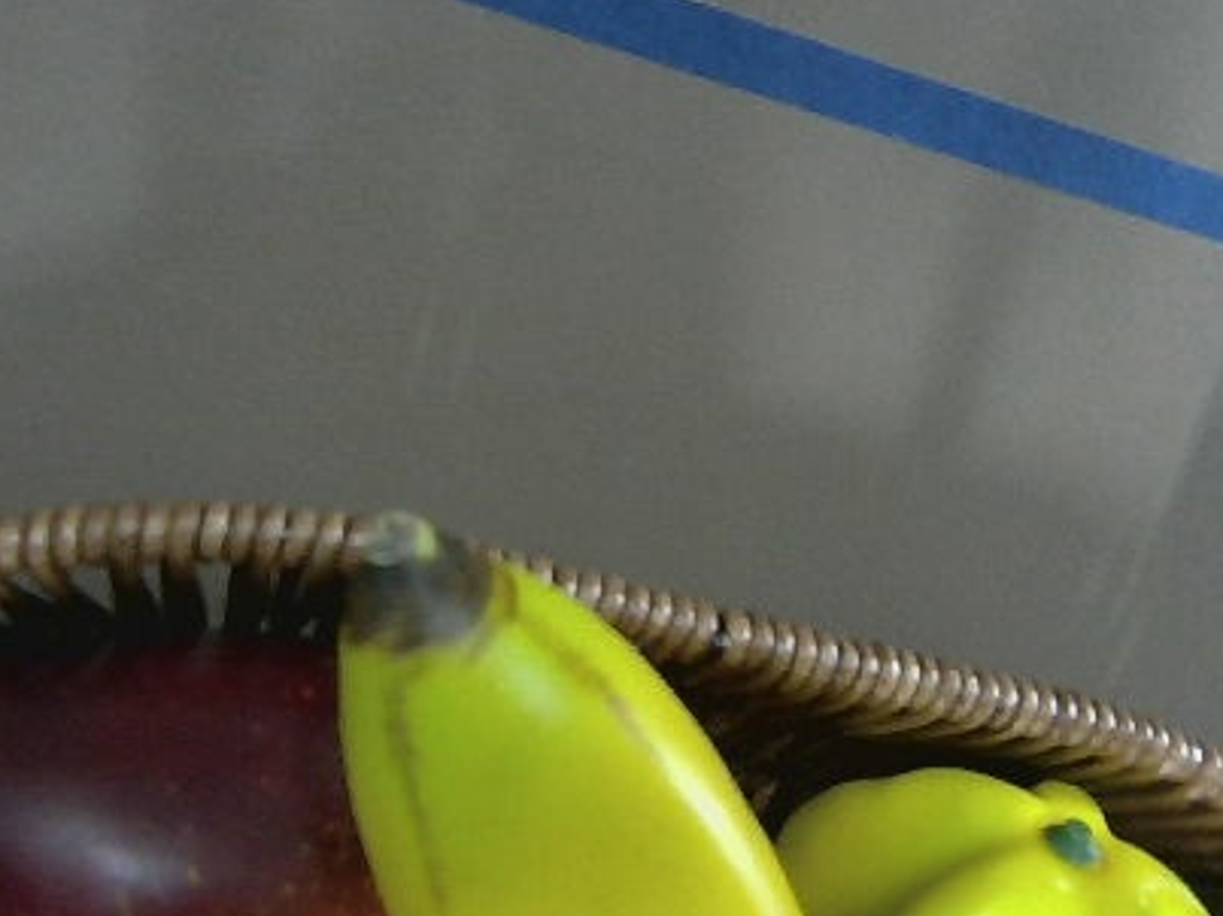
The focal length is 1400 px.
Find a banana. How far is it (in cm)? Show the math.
Pixel: (584, 881)
Edge pixels: (381, 886), (702, 733)
Span in pixels = √((702 - 381)² + (886 - 733)²) = 356 px
Physical span ≈ 3.2 cm
Distance from the camera = focal length × physical span / span in pixels = 1400 × 3.2 / 356 = 12.6 cm
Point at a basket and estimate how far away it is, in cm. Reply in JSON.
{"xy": [805, 708], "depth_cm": 18.9}
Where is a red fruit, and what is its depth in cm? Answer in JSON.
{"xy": [104, 844], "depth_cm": 14.9}
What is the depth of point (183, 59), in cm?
19.1
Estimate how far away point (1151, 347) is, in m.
0.23
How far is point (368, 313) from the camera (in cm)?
20.3
